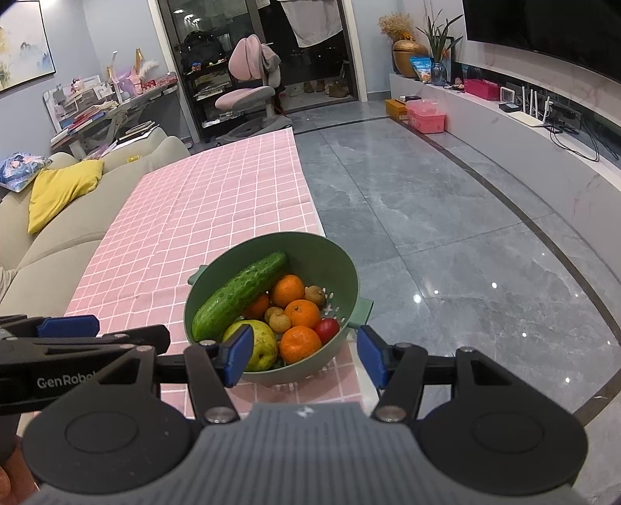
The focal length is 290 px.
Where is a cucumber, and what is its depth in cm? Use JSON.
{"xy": [227, 304], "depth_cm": 30.7}
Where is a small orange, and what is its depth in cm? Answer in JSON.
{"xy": [298, 342], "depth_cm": 30.0}
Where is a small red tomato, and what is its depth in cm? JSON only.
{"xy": [326, 328], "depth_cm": 32.5}
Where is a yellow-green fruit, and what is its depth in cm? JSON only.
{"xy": [266, 346], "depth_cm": 29.4}
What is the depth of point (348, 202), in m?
1.295
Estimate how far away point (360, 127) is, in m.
2.032
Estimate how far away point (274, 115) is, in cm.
222.4
